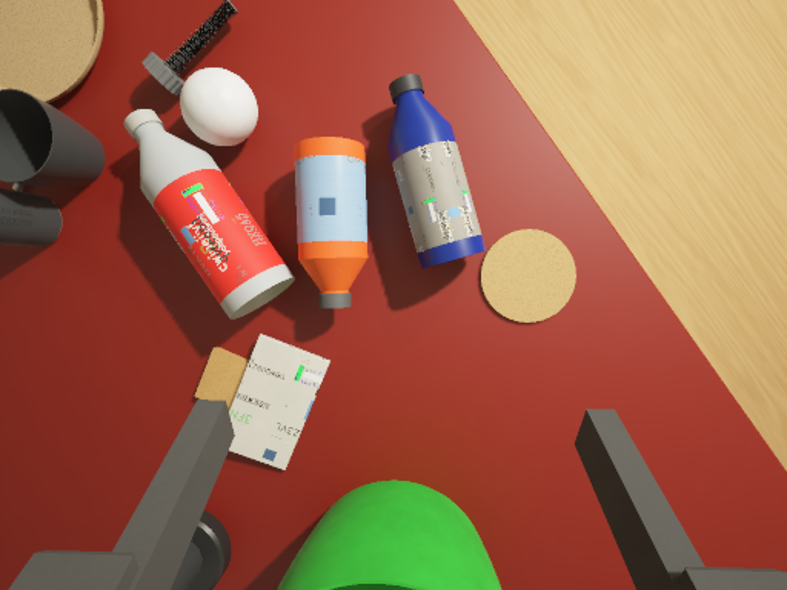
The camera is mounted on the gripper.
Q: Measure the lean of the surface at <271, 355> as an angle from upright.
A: 81 deg
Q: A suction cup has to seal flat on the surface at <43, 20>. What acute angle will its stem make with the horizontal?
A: 90 deg
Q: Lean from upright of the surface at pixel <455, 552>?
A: 3 deg
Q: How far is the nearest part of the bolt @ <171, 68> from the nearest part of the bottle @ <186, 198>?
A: 2.5 centimeters
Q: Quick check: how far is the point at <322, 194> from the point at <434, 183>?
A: 9.5 centimeters
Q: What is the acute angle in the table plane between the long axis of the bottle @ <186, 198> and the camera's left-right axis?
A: 55 deg
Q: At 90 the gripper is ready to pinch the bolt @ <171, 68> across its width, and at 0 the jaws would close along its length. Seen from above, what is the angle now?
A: 44 deg
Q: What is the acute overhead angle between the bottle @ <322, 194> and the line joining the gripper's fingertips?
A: 87 deg
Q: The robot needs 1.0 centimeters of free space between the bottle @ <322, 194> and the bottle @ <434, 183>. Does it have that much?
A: yes
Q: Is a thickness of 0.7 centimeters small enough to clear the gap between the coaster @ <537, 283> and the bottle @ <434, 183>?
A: yes
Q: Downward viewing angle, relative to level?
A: 85 deg
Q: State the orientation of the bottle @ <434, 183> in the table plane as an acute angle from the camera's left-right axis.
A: 74 deg
